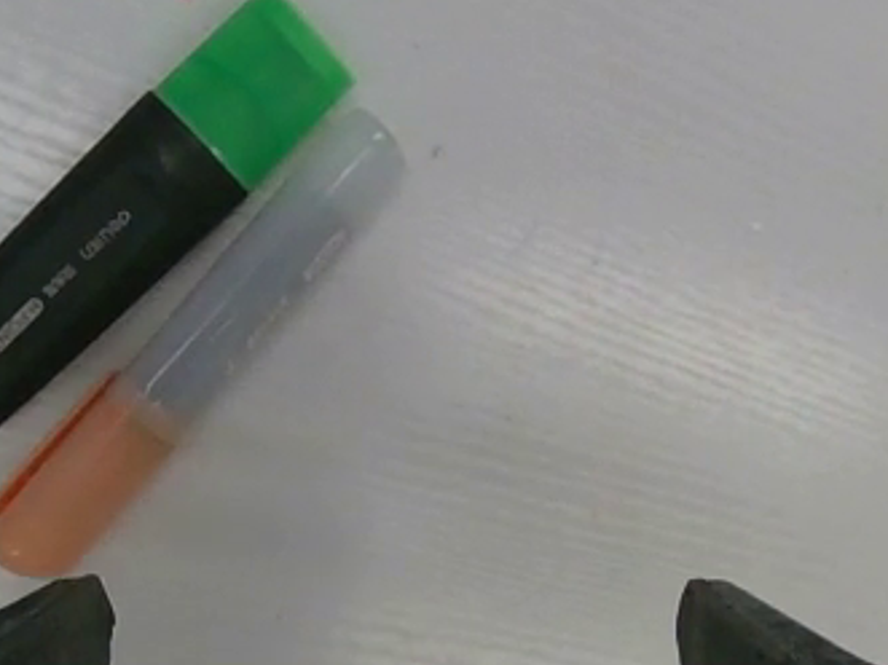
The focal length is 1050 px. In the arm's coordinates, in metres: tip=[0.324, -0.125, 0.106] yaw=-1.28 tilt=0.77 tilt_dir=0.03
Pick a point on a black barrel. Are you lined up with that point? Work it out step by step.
Black barrel: pixel (52, 293)
Going straight down, the gripper lands at: (312, 495)
Error right in the image ~ -0.051 m
Error up in the image ~ 0.046 m
Image right, in the arm's axes = (cos(yaw), sin(yaw)) = (cos(-1.28), sin(-1.28)) = (0.287, -0.958)
Image up, in the arm's axes = (-sin(yaw), cos(yaw)) = (0.958, 0.287)
Move = error right * image right + error up * image up = -0.051 * (0.287, -0.958) + 0.046 * (0.958, 0.287) = (0.029, 0.062) m
Target = tip + move = (0.324, -0.125) + (0.029, 0.062) = (0.353, -0.063) m
Distance to move = sqrt(0.029**2 + 0.062**2) = 0.068 m
Lined up (within 0.02 m)? 0.068 >= 0.02, so no
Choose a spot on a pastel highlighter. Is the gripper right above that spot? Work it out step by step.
Pastel highlighter: pixel (202, 347)
Going straight down, the gripper lands at: (312, 495)
Error right in the image ~ -0.023 m
Error up in the image ~ 0.034 m
Image right, in the arm's axes = (cos(yaw), sin(yaw)) = (cos(-1.28), sin(-1.28)) = (0.287, -0.958)
Image up, in the arm's axes = (-sin(yaw), cos(yaw)) = (0.958, 0.287)
Move = error right * image right + error up * image up = -0.023 * (0.287, -0.958) + 0.034 * (0.958, 0.287) = (0.026, 0.032) m
Target = tip + move = (0.324, -0.125) + (0.026, 0.032) = (0.350, -0.093) m
Distance to move = sqrt(0.026**2 + 0.032**2) = 0.041 m
Lined up (within 0.02 m)? 0.041 >= 0.02, so no
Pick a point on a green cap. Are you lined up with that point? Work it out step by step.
Green cap: pixel (258, 71)
Going straight down, the gripper lands at: (312, 495)
Error right in the image ~ -0.010 m
Error up in the image ~ 0.088 m
Image right, in the arm's axes = (cos(yaw), sin(yaw)) = (cos(-1.28), sin(-1.28)) = (0.287, -0.958)
Image up, in the arm's axes = (-sin(yaw), cos(yaw)) = (0.958, 0.287)
Move = error right * image right + error up * image up = -0.010 * (0.287, -0.958) + 0.088 * (0.958, 0.287) = (0.081, 0.035) m
Target = tip + move = (0.324, -0.125) + (0.081, 0.035) = (0.405, -0.090) m
Distance to move = sqrt(0.081**2 + 0.035**2) = 0.088 m
Lined up (within 0.02 m)? 0.088 >= 0.02, so no
